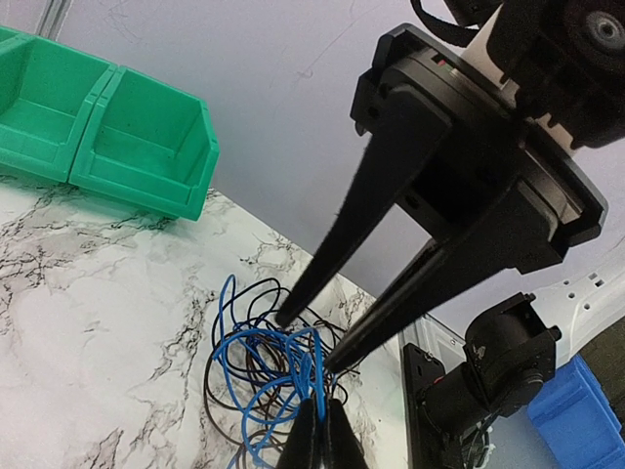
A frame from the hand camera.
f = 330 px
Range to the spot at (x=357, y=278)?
About 49 centimeters from the camera.
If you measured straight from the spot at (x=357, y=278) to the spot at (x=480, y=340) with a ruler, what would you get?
Best guess: 25 centimeters.
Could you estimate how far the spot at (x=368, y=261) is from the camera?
The depth is 47 centimeters.
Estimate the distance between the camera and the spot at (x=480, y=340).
I'd estimate 25 centimeters.
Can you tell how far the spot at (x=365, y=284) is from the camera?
Around 49 centimeters.
